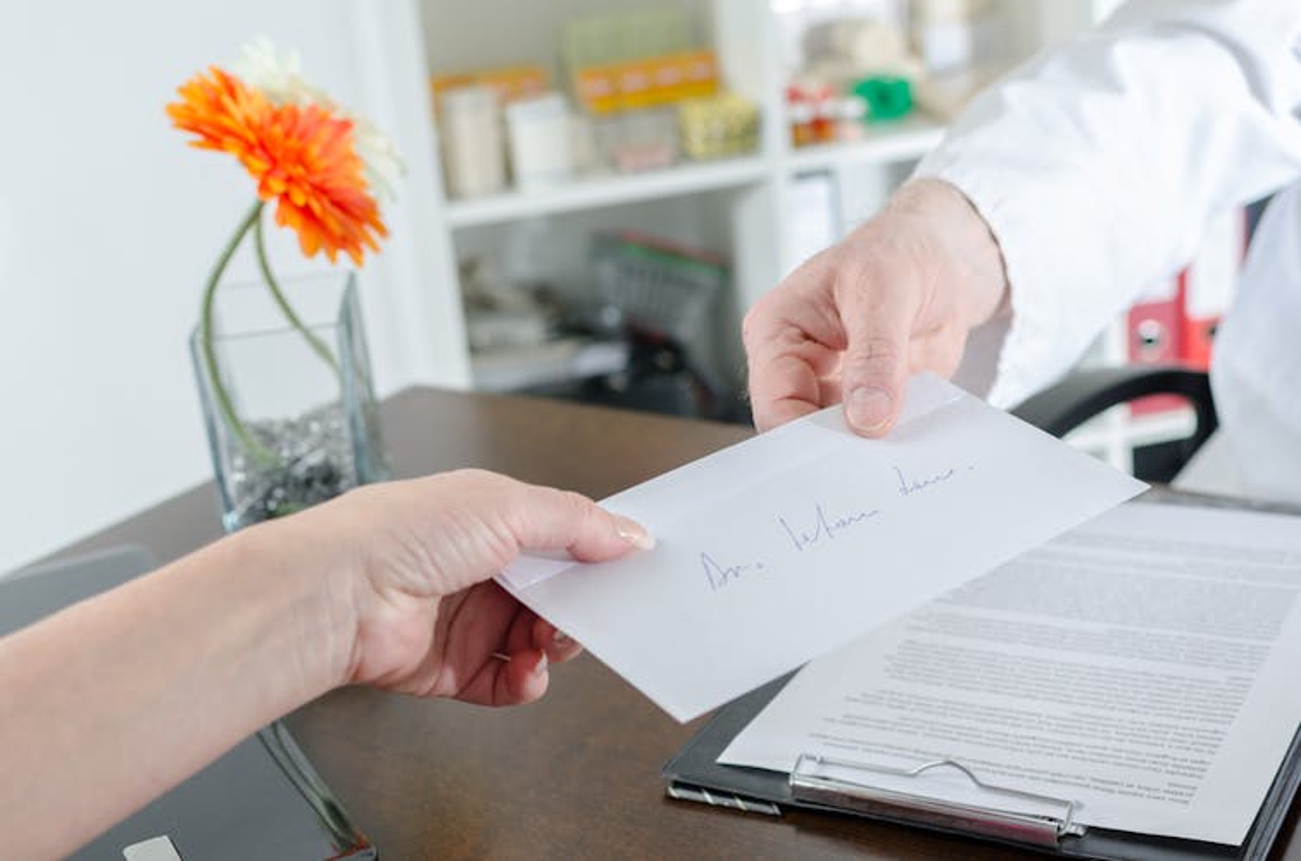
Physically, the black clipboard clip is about 12 cm in length.
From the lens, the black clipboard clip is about 91 cm away.
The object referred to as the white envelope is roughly 23 cm long.
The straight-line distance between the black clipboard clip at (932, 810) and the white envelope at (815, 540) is 12 cm.
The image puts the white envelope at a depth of 94 cm.
